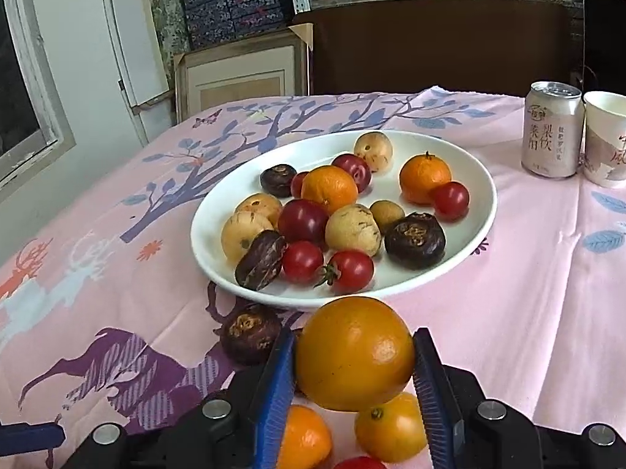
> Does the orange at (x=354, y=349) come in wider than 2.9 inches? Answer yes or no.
no
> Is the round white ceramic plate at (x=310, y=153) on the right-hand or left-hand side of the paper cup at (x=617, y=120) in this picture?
left
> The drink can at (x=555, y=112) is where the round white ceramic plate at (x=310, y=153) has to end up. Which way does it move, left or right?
right
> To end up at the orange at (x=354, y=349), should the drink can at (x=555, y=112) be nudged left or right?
left
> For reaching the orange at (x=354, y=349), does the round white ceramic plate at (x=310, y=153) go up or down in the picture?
down
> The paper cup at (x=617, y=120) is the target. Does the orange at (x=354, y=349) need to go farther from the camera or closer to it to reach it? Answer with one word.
farther
